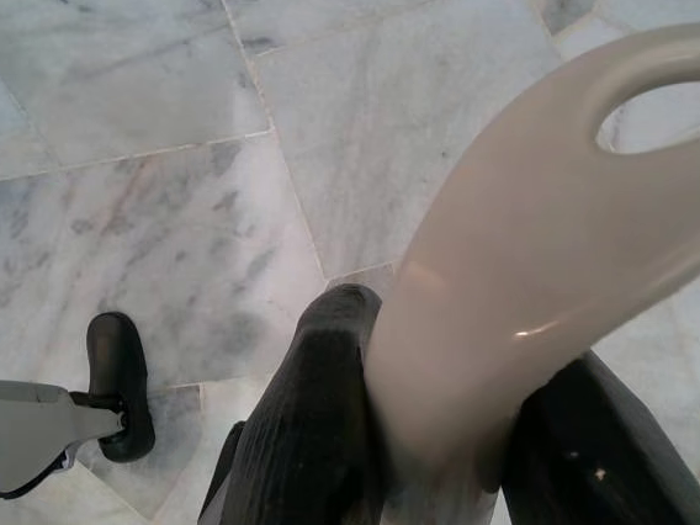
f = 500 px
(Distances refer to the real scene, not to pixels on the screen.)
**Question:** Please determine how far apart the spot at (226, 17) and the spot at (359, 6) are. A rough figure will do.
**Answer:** Best guess: 18 centimetres.

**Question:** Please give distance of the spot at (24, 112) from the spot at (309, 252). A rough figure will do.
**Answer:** It's about 45 centimetres.

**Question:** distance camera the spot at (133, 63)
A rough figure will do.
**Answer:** The depth is 68 centimetres.

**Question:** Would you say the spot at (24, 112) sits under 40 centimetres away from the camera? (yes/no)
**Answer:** no

